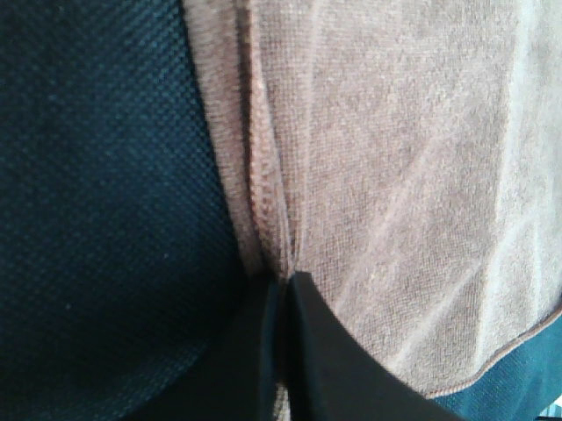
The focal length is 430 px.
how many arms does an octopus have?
An octopus has eight arms.
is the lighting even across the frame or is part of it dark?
It's uneven, with a dark shadow at the bottom centre.
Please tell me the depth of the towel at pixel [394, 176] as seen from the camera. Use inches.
5.9
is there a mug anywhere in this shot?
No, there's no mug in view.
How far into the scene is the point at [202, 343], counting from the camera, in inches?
4.3
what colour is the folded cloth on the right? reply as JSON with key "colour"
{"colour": "pinkish beige"}
